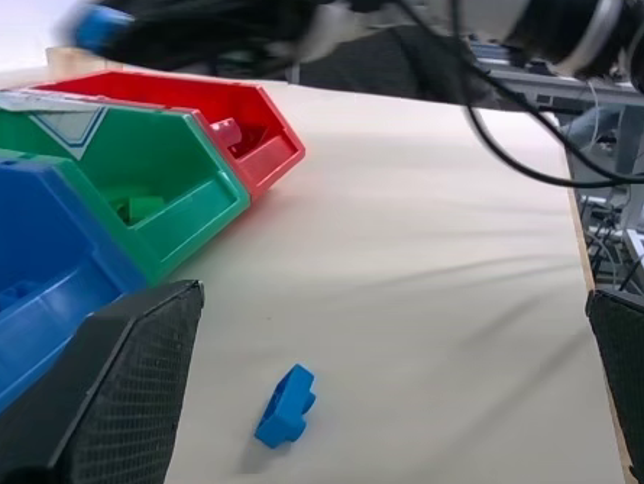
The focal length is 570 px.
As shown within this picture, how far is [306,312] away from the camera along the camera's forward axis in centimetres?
31.0

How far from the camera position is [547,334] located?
297mm

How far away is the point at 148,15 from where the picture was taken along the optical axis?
0.249 meters

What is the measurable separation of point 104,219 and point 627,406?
0.234 metres

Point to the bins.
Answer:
(167, 158)

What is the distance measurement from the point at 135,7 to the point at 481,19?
18.1 centimetres

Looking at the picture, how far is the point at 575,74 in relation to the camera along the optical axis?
330 millimetres

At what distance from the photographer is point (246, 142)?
0.472 metres

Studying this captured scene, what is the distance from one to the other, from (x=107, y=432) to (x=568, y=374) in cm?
25.0

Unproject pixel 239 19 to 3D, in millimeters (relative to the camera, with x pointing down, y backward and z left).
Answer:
(-102, -267, 37)

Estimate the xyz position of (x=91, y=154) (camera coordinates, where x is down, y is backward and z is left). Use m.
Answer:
(-0.058, -0.389, 0.153)

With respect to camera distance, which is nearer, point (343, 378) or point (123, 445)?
point (123, 445)

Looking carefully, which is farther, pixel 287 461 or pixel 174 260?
pixel 174 260

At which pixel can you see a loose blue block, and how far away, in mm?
[284,406], 215 mm

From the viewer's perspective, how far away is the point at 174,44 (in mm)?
268

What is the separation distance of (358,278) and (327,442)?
137 mm

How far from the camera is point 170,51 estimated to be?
0.270 metres

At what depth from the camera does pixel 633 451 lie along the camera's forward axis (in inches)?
3.21
